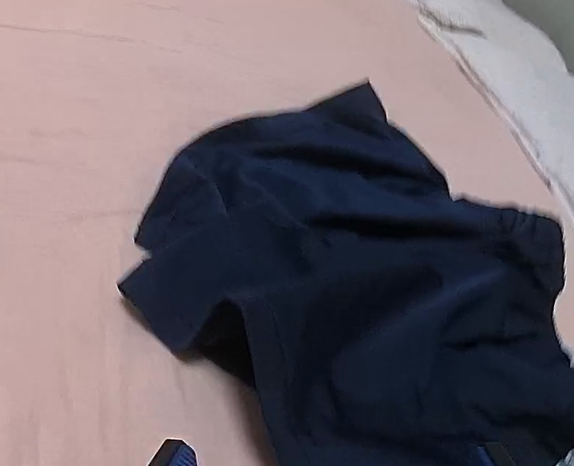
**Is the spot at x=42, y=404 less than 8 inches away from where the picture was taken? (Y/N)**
Y.

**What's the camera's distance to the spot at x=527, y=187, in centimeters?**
It's 50.7 centimeters away.

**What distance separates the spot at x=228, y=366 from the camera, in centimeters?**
Its depth is about 18.0 centimeters.

